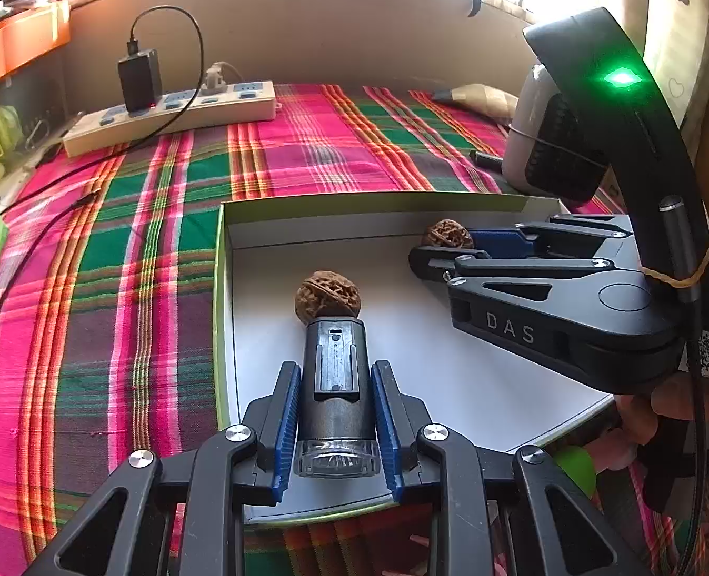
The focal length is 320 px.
Find the distance between the spot at (274, 431) and the camera. Tell me briefly.
Somewhere near 3.1 in.
Which one's nearer, the spot at (166, 290) or the spot at (186, 27)? Tell me briefly.
Going with the spot at (166, 290).
Please tell me the depth of the spot at (204, 294) as seen from the camera. Tell me briefly.
6.3 in or so.
